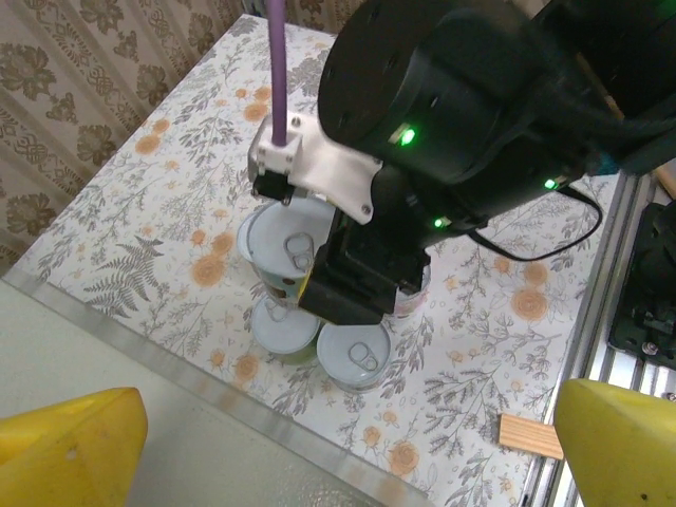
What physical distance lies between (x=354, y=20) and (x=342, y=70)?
1.9 centimetres

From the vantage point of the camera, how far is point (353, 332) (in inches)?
16.59

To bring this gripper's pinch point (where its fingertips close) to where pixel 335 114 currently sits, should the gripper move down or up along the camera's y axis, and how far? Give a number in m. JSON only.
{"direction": "up", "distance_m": 0.089}

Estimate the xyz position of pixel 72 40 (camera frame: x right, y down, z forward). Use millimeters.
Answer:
(-368, -292, 557)

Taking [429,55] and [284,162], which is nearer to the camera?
[429,55]

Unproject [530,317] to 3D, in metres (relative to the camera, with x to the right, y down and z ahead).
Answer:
(0.217, 0.072, 0.469)

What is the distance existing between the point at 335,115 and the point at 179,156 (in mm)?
549

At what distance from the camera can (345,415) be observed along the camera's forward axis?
1.454ft

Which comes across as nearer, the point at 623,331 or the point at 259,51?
the point at 623,331

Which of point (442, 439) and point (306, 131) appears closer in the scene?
point (306, 131)

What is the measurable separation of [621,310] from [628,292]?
2.4 centimetres

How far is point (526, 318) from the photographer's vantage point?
46.9 cm

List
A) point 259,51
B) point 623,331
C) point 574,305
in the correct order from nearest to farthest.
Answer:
point 623,331, point 574,305, point 259,51

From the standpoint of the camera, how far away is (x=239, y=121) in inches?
25.98

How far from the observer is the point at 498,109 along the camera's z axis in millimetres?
153

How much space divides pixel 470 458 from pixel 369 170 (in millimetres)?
324

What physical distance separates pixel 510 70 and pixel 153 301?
1.669ft

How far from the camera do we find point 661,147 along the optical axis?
0.153 metres

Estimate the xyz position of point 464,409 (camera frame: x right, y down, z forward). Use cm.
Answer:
(13.0, 16.4, 43.3)

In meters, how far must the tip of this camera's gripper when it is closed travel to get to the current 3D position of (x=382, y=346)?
0.328

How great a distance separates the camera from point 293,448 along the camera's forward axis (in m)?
0.432

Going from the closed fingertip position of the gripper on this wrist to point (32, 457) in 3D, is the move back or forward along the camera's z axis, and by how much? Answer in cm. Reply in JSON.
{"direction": "back", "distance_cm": 3.1}

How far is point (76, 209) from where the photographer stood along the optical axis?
0.615 m

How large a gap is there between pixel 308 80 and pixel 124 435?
2.241 feet

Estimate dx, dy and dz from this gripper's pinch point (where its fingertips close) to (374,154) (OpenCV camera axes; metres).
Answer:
(0.011, -0.072, 0.063)

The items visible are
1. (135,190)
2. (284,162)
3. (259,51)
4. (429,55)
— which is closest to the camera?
(429,55)

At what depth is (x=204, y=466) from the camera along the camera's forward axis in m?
0.113
